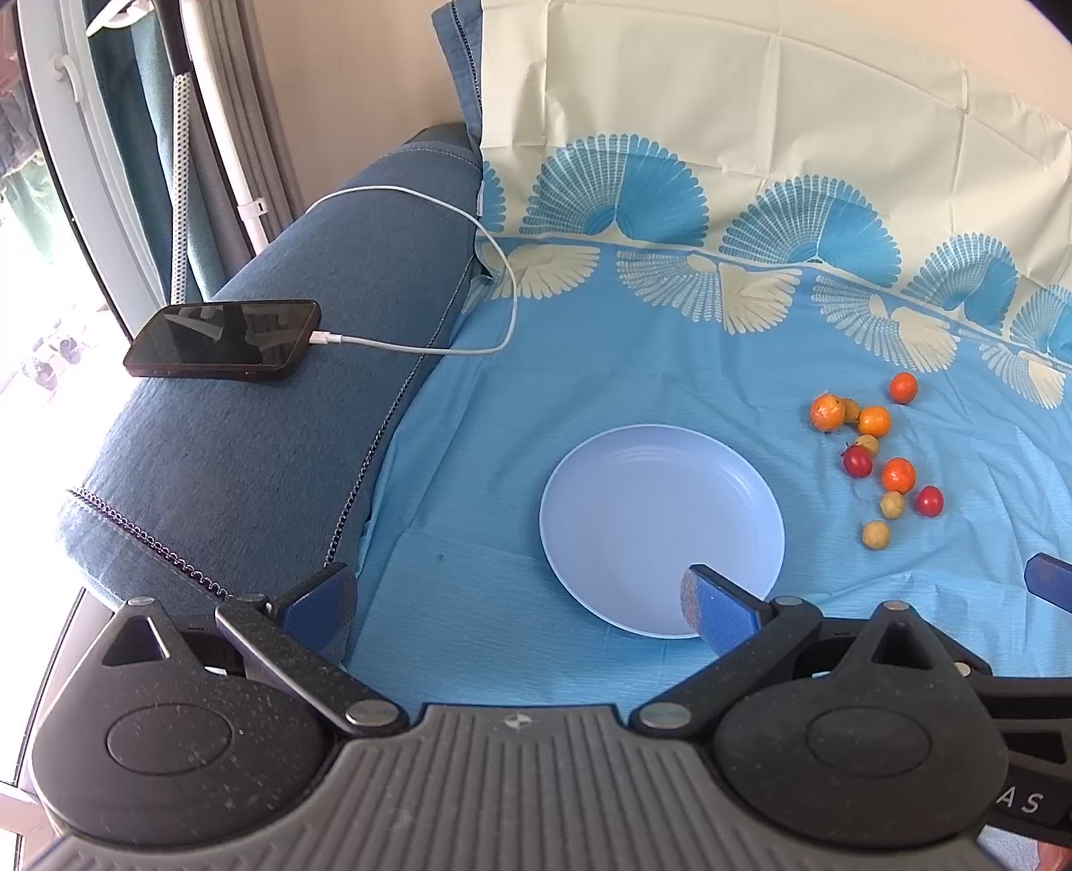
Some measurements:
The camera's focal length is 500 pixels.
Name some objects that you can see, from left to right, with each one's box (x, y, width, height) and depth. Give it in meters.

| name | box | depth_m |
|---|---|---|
| black smartphone | [123, 300, 198, 81] | 0.300 |
| grey curtain | [200, 0, 101, 241] | 0.846 |
| light blue plate | [539, 425, 246, 214] | 0.387 |
| orange cherry tomato | [809, 393, 36, 39] | 0.421 |
| red cherry tomato | [842, 444, 31, 34] | 0.392 |
| orange cherry tomato | [857, 406, 35, 32] | 0.413 |
| orange cherry tomato | [881, 458, 35, 37] | 0.369 |
| orange cherry tomato | [888, 372, 31, 32] | 0.436 |
| red cherry tomato | [915, 485, 29, 33] | 0.352 |

